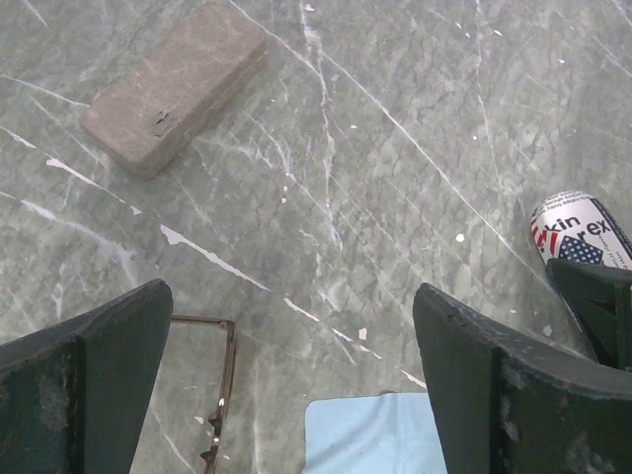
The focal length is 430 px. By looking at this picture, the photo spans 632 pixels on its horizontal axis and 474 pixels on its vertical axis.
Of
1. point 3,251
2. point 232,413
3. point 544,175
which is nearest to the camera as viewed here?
point 232,413

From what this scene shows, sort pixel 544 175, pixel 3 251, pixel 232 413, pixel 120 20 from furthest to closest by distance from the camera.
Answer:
pixel 120 20, pixel 544 175, pixel 3 251, pixel 232 413

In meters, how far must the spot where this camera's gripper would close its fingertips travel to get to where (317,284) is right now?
0.178

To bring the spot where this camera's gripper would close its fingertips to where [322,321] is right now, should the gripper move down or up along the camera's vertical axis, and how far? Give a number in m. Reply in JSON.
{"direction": "down", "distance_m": 0.044}

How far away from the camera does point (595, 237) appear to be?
0.312 metres

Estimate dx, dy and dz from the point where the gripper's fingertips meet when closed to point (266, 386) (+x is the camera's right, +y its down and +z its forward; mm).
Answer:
(-26, 87, 149)

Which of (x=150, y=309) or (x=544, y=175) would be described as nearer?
(x=150, y=309)

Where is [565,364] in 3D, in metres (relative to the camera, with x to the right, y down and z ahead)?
(0.046, 0.024, 0.079)

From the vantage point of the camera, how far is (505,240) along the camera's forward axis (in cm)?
35.0

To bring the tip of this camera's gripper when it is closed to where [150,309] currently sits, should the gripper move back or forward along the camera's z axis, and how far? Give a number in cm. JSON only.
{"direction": "back", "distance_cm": 2.0}

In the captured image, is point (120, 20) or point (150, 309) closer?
point (150, 309)

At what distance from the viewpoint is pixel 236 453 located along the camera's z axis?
28.2 cm

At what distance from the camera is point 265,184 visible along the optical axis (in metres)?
0.351

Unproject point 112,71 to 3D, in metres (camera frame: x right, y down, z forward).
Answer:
(-0.184, -0.149, 0.378)

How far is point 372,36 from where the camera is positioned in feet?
1.355

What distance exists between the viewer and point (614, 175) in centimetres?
37.8

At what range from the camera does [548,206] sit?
0.332 m

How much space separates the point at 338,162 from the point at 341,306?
12.3 centimetres

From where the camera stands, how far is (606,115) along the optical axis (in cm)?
40.1

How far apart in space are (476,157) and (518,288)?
0.118 metres

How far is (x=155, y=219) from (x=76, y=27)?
215 millimetres

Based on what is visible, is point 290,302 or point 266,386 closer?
point 266,386

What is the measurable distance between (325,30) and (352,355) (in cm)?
30.4

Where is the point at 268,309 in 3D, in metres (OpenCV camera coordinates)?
(-0.036, 0.054, 0.316)

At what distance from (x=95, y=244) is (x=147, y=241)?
0.040 metres

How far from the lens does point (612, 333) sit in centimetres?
27.2

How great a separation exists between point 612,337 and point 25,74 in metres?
0.503
